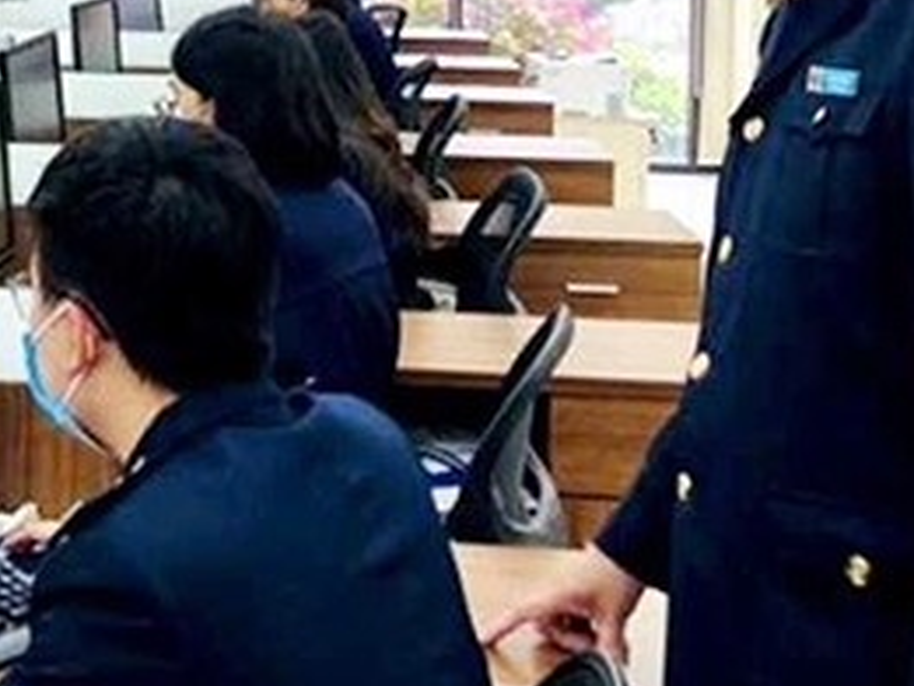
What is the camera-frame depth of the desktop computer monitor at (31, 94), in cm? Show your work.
Opposite edges: (27, 37), (40, 144)
True span across the view ~ 23.9 cm
Span in pixels = sqrt((40 - 27)**2 + (144 - 37)**2) = 108 px
Focal length ~ 2140 px
Distance from the camera = focal length * true span / span in pixels = 2140 * 23.9 / 108 = 473.6 cm
